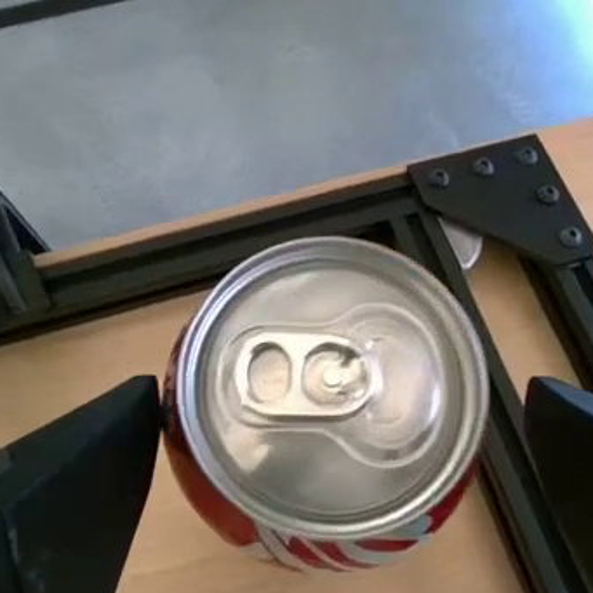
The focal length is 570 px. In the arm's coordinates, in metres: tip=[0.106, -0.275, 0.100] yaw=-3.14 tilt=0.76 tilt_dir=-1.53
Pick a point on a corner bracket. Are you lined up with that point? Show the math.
Corner bracket: pixel (505, 183)
Going straight down, the gripper lands at: (347, 410)
Gap right in the picture ≈ 0.072 m
Gap up in the picture ≈ 0.113 m
Picture right, in the arm's axes = (cos(yaw), sin(yaw)) = (cos(-3.14), sin(-3.14)) = (-1.000, -0.002)
Picture up, in the arm's axes = (-sin(yaw), cos(yaw)) = (0.002, -1.000)
Move = gap right × picture right + gap up × picture up = 0.072 × (-1.000, -0.002) + 0.113 × (0.002, -1.000) = (-0.072, -0.113) m
New position = tip + move = (0.106, -0.275) + (-0.072, -0.113) = (0.034, -0.388) m
Length of the move = √((-0.072)² + (-0.113)²) = 0.134 m
Lined up (within 0.02 m)? 0.134 ≥ 0.02, so no
